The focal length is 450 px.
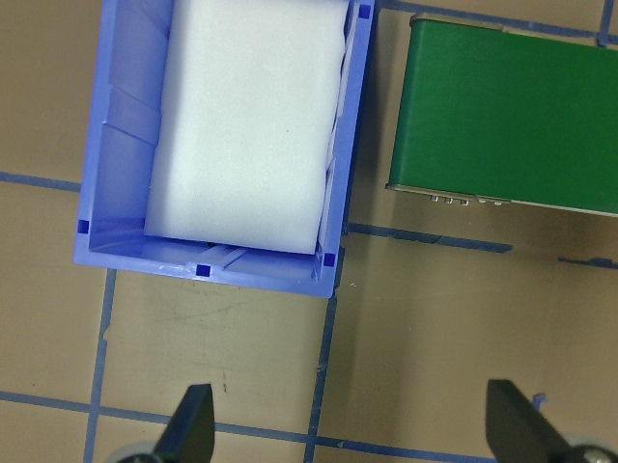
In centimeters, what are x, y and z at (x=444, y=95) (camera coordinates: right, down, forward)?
(11.9, -12.4, 40.4)

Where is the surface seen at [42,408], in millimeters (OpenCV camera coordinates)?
(-298, 195, 490)

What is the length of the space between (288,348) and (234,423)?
0.337 ft

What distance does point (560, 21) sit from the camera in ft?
1.539

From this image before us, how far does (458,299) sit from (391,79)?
9.68 inches

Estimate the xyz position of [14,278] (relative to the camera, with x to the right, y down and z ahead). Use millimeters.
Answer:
(-324, 50, 483)

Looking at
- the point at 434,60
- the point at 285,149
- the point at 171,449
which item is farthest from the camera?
the point at 285,149

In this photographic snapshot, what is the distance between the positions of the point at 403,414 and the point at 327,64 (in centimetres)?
37.8

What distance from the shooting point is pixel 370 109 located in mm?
473

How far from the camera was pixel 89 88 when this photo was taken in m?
0.472

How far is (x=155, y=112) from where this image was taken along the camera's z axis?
0.429 m

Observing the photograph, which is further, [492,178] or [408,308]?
[408,308]

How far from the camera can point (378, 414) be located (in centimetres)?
48.8

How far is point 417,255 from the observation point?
1.575 ft

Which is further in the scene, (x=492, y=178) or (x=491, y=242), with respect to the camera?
(x=491, y=242)

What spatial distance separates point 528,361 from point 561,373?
39mm

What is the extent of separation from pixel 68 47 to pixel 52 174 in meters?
0.135

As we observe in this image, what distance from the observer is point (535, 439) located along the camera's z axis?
0.109m

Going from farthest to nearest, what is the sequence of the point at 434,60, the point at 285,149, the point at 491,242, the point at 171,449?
the point at 491,242 → the point at 285,149 → the point at 434,60 → the point at 171,449

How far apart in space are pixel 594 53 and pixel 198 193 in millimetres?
391

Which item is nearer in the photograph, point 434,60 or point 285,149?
point 434,60

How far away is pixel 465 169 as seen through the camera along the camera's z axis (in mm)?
406

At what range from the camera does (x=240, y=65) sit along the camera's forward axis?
0.442 meters
